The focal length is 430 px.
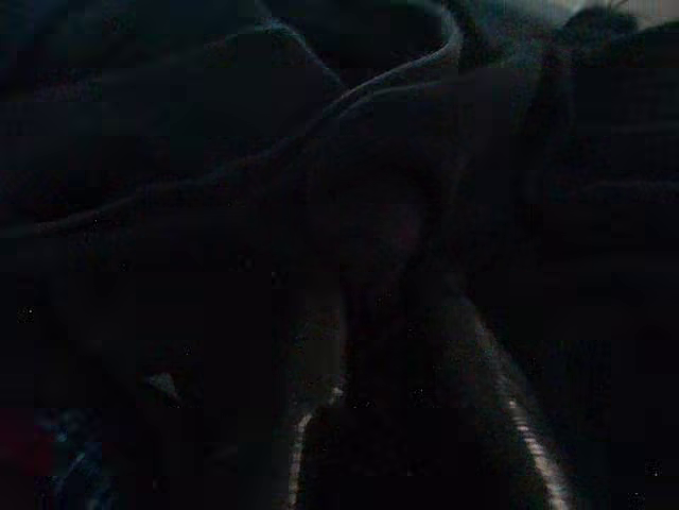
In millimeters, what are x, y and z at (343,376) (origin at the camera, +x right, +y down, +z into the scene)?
(0, 16, 59)

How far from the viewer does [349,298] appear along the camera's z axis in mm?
79

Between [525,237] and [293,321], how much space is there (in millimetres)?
59

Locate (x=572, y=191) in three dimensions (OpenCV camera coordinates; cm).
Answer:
(5.0, -1.4, 9.2)

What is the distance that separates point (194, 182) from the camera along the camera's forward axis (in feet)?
0.285

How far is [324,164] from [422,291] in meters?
0.029

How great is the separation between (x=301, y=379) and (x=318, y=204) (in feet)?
0.116

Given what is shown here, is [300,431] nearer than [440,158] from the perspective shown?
Yes

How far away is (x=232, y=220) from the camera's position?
0.086 metres

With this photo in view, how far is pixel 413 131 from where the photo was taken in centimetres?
8.0

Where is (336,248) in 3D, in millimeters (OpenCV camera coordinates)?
(-1, -2, 80)

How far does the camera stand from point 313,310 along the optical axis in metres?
0.069

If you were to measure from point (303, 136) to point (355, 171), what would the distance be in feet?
0.039

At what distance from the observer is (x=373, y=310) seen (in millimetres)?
82

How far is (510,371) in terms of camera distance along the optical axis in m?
0.061

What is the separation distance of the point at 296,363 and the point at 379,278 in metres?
0.028

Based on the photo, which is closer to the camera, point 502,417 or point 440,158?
point 502,417

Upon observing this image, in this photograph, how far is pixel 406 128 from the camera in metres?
0.080

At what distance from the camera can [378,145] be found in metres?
0.079
